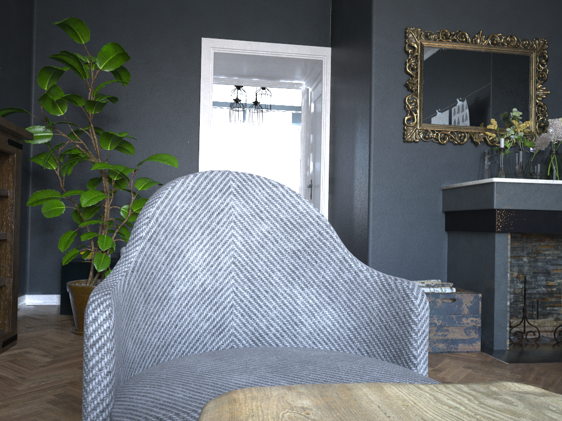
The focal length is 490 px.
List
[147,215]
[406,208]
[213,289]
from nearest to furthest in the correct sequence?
[147,215] → [213,289] → [406,208]

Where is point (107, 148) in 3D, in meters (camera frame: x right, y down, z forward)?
(-1.08, -0.43, 3.03)

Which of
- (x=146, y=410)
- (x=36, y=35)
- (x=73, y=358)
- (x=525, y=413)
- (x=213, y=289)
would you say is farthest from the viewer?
(x=36, y=35)

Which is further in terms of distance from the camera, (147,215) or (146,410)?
(147,215)

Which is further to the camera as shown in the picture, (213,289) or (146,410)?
(213,289)

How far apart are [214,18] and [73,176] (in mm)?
1797

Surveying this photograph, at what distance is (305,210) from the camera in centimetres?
114

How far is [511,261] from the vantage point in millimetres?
3323

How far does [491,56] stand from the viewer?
11.0 feet

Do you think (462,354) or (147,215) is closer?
(147,215)

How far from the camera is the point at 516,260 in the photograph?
3329mm

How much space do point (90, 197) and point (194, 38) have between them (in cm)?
200

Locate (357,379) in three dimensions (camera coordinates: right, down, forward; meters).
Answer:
(0.14, 0.29, 0.87)

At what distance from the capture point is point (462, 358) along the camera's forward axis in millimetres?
2569

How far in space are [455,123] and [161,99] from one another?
93.8 inches

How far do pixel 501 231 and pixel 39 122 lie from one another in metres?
3.56

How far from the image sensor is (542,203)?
9.00 ft

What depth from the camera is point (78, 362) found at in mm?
2348

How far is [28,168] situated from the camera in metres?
3.96

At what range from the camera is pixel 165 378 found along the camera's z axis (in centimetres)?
84

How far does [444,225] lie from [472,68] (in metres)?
1.09

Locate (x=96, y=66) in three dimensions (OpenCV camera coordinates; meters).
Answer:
(-1.19, -0.99, 3.15)

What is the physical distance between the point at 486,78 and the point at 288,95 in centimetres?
561
